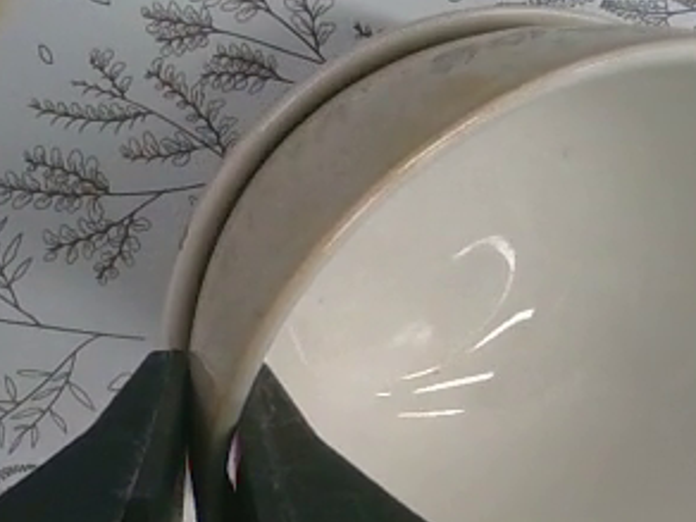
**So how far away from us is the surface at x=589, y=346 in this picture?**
approx. 7.6 in

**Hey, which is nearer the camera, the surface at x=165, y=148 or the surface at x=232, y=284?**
the surface at x=232, y=284

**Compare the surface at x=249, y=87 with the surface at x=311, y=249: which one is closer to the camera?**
the surface at x=311, y=249

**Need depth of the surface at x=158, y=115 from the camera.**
approx. 8.0 in

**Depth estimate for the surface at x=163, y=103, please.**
approx. 8.0 in

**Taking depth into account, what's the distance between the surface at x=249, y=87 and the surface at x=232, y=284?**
approx. 3.6 in

